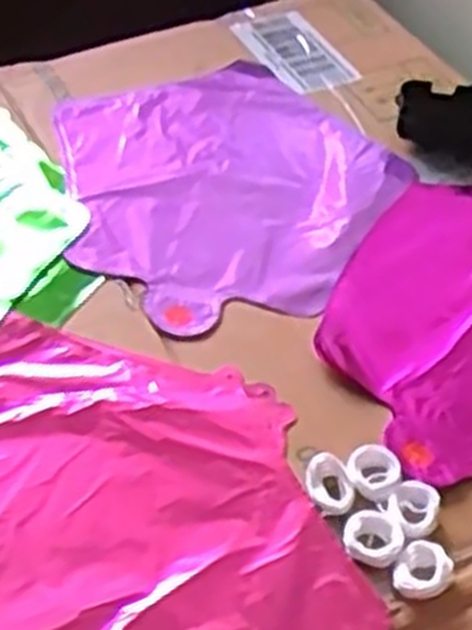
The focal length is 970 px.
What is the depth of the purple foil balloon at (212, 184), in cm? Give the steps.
Edges: (66, 179), (414, 179)
Real size ≈ 23.1 cm
Size in pixels = 414 − 66 = 348 px
Depth = focal length × real size / size in pixels = 970 × 23.1 / 348 = 64.4 cm
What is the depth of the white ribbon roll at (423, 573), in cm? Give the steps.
Edges: (392, 570), (454, 570)
Real size ≈ 2.9 cm
Size in pixels = 454 − 392 = 62 px
Depth = focal length × real size / size in pixels = 970 × 2.9 / 62 = 45.4 cm
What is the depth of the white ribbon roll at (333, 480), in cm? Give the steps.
Edges: (314, 454), (342, 515)
Real size ≈ 3.4 cm
Size in pixels = √((342 − 314)² + (515 − 454)²) = 67 px
Depth = focal length × real size / size in pixels = 970 × 3.4 / 67 = 49.2 cm
